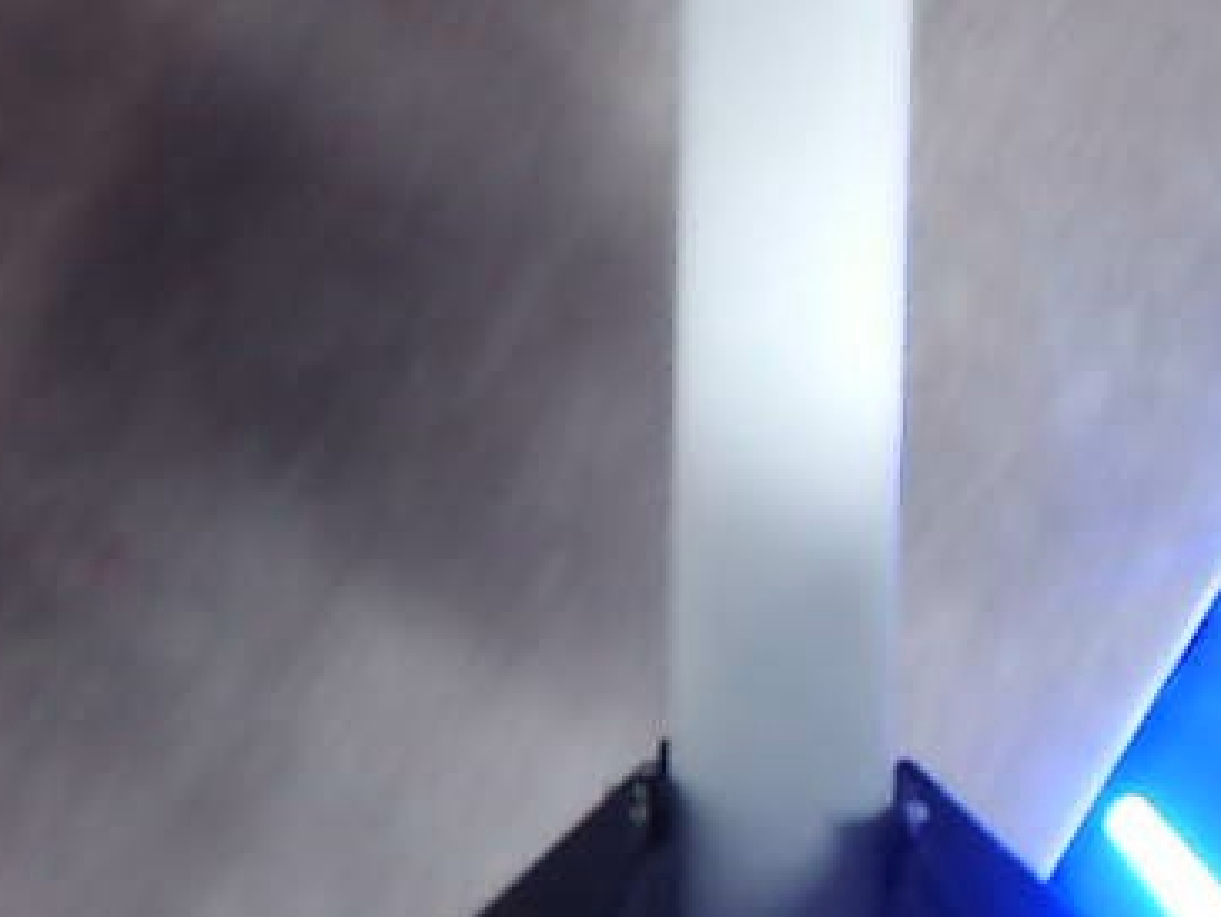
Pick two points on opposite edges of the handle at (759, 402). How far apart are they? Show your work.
Real size ≈ 1.6 cm
Endpoints: (677, 400), (901, 406)
Size in the image = √((901 − 677)² + (406 − 400)²) = 224 px
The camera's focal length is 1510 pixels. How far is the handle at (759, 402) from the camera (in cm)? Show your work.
Depth = focal length × real size ÷ size in the image = 1510 × 1.6 ÷ 224 = 10.8 cm
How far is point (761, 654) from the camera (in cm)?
11.2
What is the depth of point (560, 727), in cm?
23.0
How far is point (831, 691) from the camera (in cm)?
11.2
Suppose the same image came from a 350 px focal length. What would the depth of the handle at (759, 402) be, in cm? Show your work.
Depth = focal length × real size ÷ size in the image = 350 × 1.6 ÷ 224 = 2.5 cm
